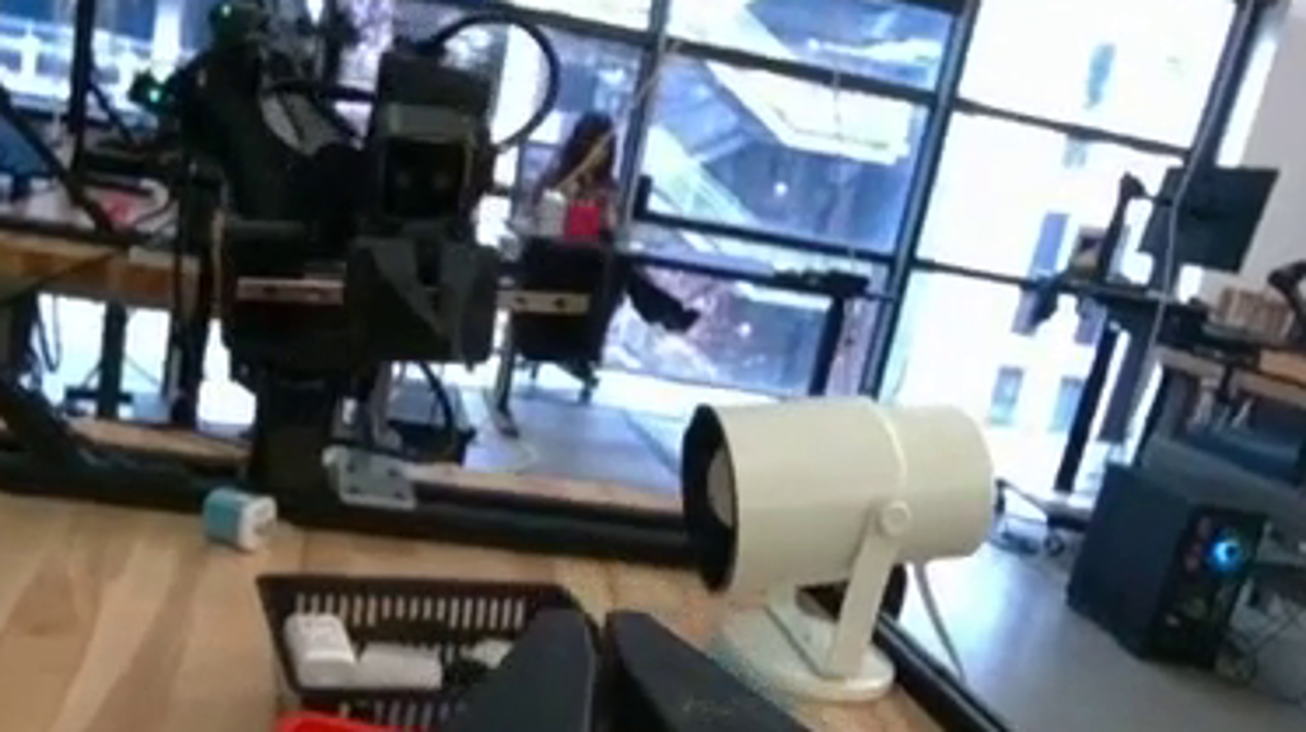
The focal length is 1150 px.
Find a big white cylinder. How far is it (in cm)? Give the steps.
Position in the image: (807, 471)
Opposite edges: (832, 401), (846, 575)
Size in pixels = √((846 - 832)² + (575 - 401)²) = 175 px
Actual size ≈ 9.4 cm
Distance from the camera = focal length × actual size / size in pixels = 1150 × 9.4 / 175 = 61.8 cm
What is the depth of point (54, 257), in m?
1.605
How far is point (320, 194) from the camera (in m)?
0.640
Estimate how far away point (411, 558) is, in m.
0.730
